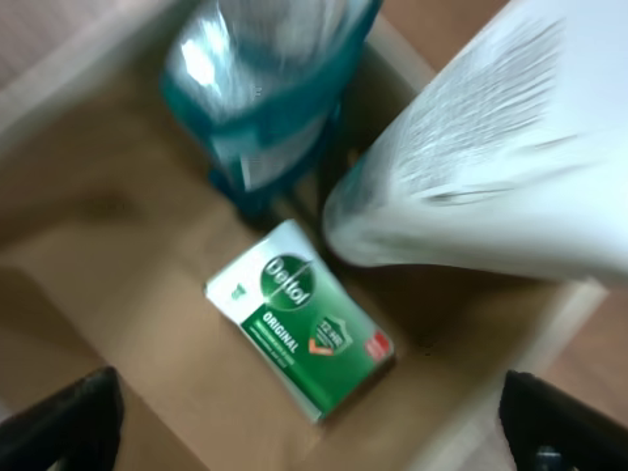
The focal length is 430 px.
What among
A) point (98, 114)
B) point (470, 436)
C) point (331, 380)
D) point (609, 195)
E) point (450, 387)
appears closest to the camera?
point (609, 195)

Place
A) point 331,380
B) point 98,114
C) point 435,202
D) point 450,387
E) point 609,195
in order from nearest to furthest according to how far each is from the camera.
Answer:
point 609,195
point 435,202
point 450,387
point 331,380
point 98,114

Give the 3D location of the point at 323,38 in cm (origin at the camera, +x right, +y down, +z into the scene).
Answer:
(0.3, -5.3, 11.3)

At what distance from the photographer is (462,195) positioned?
102mm

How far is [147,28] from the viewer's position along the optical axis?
254 mm

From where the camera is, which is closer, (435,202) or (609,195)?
(609,195)

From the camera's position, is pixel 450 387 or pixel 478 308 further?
pixel 478 308

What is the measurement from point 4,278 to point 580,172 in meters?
0.266

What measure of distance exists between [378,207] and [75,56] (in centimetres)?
21.5

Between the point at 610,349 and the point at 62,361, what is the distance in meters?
0.324

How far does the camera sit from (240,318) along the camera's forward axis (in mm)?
217

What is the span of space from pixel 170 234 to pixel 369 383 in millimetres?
141

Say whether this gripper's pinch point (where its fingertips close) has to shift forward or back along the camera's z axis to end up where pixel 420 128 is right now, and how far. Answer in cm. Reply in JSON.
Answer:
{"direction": "forward", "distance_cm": 2.7}

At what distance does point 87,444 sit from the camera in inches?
3.16

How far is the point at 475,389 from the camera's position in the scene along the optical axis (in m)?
0.164

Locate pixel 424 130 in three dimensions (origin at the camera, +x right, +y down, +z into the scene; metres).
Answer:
(0.032, -0.030, 0.120)

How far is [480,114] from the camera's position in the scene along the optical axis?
10.0 centimetres

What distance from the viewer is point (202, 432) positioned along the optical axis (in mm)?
231

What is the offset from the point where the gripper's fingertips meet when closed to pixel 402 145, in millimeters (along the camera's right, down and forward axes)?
(26, -62, 36)

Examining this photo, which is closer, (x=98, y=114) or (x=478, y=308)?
(x=478, y=308)

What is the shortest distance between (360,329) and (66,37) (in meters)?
0.238

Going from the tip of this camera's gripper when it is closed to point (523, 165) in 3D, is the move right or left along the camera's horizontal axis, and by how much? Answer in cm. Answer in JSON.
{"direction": "right", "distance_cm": 4.2}

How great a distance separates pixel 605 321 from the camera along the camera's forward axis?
265 mm

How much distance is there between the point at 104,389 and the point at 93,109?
0.208 meters

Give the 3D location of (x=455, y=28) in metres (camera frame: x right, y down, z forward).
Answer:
(0.094, -0.137, 0.277)

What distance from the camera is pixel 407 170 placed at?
0.124 meters

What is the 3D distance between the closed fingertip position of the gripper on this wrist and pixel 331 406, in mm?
137
